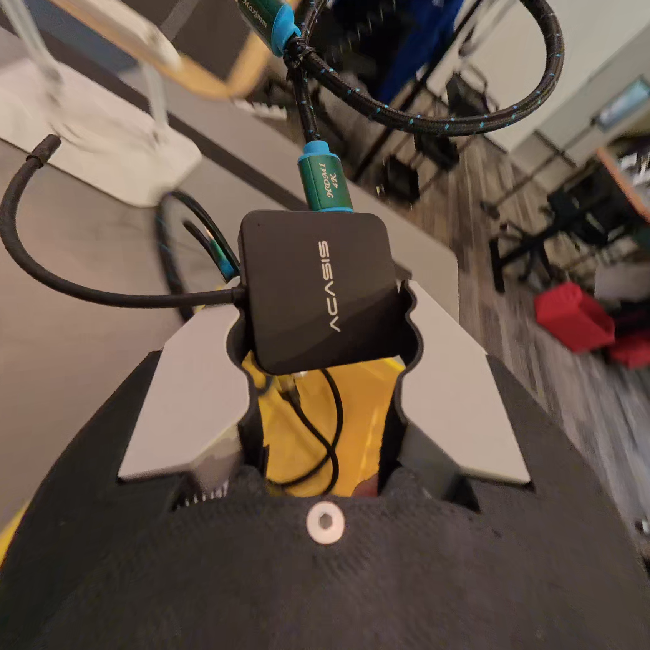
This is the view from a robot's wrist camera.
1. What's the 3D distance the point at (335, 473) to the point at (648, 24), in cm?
531.1cm.
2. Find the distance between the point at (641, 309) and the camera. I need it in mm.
2342mm.
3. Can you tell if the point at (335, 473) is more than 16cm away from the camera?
Yep.
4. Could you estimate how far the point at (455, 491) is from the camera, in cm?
6.5cm.
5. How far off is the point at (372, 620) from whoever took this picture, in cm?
4.2cm.
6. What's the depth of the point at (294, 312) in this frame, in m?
0.110m.
